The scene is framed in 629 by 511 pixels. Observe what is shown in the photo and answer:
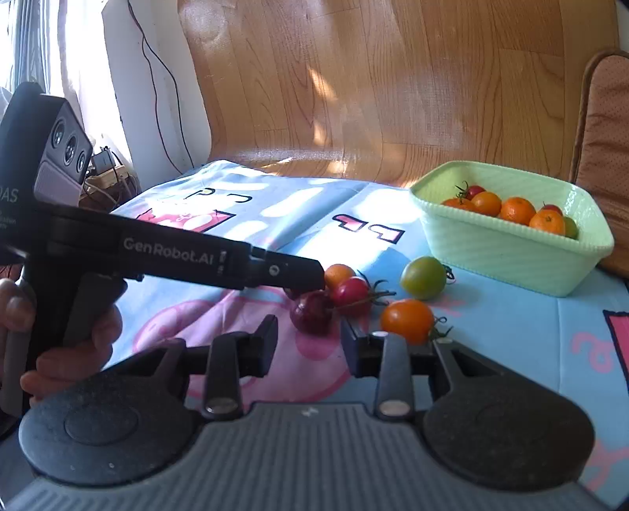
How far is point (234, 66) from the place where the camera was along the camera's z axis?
47.3 cm

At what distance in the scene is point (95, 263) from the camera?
0.278 ft

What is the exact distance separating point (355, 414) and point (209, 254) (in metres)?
0.080

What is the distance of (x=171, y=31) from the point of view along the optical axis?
493 mm

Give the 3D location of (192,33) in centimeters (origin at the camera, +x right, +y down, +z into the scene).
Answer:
(-24.8, -47.3, 46.5)

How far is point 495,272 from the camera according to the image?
0.185 metres

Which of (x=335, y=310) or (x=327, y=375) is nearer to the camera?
(x=327, y=375)

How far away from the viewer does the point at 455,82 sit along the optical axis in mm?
291

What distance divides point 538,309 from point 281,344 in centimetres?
17.7

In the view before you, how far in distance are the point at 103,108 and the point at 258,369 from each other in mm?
858

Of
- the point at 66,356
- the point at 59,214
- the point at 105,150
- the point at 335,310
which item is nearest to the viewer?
the point at 59,214

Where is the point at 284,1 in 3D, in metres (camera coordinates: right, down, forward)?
(-0.038, -0.403, 0.341)

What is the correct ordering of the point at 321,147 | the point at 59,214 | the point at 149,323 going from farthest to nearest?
the point at 321,147, the point at 149,323, the point at 59,214

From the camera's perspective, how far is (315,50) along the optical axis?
1.228 feet

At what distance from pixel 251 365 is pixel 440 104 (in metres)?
0.381

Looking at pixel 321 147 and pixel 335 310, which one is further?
pixel 321 147

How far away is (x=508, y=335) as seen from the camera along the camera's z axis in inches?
5.67

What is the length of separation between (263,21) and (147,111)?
401 millimetres

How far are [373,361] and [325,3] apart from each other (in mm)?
456

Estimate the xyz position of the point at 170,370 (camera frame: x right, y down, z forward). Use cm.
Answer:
(-3.7, 3.2, 6.9)

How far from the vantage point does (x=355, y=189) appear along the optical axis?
0.374 m

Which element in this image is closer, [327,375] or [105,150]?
[327,375]

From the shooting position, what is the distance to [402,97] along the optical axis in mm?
347
